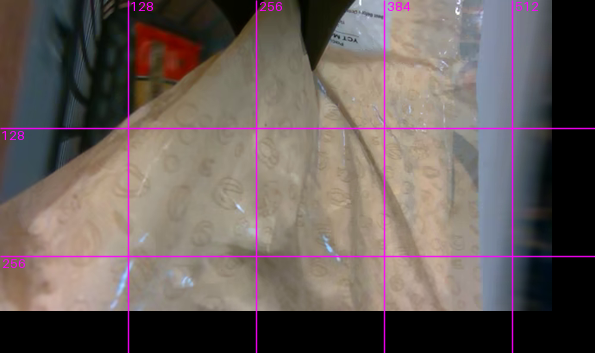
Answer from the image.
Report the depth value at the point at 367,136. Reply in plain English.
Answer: It's about 5.8 in away.
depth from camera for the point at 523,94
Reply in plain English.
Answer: About 13.0 in.
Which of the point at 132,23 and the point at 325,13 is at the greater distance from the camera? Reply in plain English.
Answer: The point at 132,23 is more distant.
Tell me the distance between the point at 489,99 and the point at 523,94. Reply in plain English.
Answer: approx 1.3 in
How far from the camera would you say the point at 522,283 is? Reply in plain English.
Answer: It's 13.7 in away.
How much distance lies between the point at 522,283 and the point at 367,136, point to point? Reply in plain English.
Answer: Around 14.6 in, point to point.
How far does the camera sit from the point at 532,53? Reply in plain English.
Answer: About 13.1 in from the camera.
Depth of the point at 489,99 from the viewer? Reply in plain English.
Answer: The depth is 13.7 in.
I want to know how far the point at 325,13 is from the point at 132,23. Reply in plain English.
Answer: ~16.1 in
